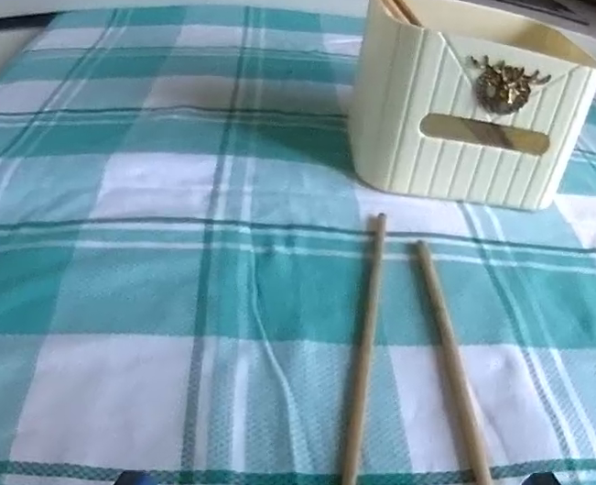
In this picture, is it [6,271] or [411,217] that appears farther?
[411,217]

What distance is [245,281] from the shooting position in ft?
1.02

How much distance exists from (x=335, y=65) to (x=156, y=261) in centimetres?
37.6

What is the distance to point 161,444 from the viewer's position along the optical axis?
225 mm

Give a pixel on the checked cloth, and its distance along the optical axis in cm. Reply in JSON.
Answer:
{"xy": [65, 311], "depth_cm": 28.0}

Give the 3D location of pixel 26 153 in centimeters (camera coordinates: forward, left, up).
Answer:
(40.5, 21.2, 7.5)

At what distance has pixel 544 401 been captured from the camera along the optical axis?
262mm

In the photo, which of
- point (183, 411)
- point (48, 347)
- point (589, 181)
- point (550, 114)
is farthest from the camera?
point (589, 181)

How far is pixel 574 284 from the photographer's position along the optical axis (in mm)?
345

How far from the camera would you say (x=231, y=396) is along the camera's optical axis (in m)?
0.25

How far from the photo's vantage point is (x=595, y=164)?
50.6 cm

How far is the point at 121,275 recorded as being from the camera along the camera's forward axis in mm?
306

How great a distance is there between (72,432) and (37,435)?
0.054ft

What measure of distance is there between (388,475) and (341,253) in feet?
0.49

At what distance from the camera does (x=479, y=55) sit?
1.104 ft

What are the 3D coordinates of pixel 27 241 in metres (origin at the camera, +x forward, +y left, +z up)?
(0.322, 0.167, 0.005)

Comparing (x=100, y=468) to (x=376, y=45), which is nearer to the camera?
(x=100, y=468)

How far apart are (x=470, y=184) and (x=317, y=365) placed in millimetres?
200
